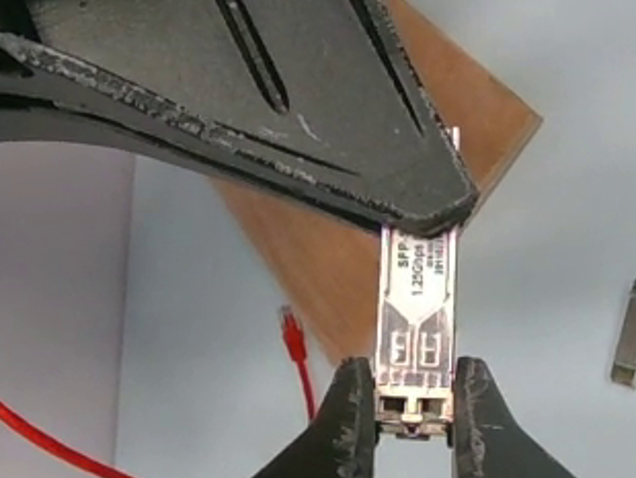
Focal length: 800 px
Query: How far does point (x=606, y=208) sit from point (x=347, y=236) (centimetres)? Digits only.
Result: 19.6
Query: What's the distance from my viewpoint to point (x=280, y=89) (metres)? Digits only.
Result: 0.136
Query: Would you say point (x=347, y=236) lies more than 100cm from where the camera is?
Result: No.
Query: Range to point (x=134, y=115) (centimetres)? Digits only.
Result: 14.1
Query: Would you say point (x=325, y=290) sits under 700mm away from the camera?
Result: Yes.
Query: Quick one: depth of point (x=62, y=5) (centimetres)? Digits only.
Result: 14.7
